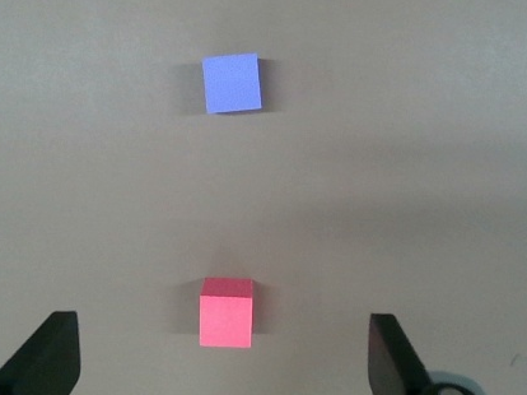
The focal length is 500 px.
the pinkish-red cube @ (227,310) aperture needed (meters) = 0.06
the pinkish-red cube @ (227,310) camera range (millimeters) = 570
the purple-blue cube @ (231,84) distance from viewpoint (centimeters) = 54
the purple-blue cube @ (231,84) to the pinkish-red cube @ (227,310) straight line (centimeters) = 26
